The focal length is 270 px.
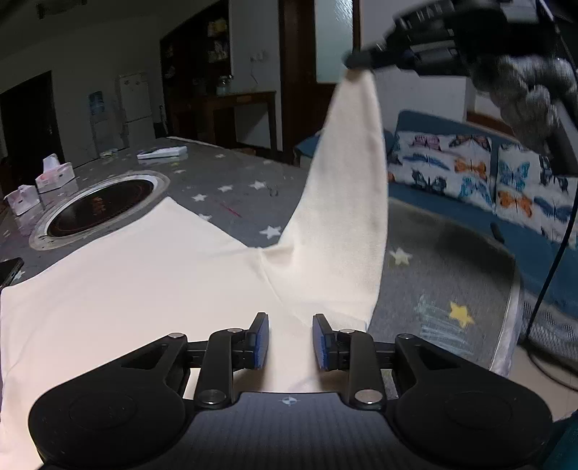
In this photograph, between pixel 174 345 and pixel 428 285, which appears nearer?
pixel 174 345

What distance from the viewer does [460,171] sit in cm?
115.9

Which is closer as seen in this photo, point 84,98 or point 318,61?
point 318,61

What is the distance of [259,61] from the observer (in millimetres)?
2208

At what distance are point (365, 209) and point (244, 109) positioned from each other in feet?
9.911

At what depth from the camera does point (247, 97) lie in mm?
2112

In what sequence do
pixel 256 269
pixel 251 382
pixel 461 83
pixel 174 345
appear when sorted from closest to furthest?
pixel 174 345 < pixel 251 382 < pixel 256 269 < pixel 461 83

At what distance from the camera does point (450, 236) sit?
28.1cm

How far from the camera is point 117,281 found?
218 millimetres

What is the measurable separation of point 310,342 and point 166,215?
0.246m

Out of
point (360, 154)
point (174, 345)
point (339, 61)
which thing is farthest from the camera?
point (339, 61)

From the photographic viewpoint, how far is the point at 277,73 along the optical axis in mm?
2154

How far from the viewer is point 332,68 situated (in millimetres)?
2003

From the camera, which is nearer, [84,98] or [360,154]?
[360,154]

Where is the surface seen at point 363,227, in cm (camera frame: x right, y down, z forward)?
(5.7, -2.0, 20.3)

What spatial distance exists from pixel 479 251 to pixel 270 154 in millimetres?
2760

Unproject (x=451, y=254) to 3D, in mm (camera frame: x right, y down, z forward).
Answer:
(174, 0, 253)

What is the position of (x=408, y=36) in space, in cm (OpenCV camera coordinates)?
(9.3, -17.2, 14.4)

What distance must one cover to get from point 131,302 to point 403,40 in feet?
1.020

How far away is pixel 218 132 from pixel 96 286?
3393mm

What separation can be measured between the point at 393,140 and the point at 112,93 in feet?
14.752

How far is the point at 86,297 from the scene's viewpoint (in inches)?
7.78

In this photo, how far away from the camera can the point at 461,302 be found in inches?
7.73
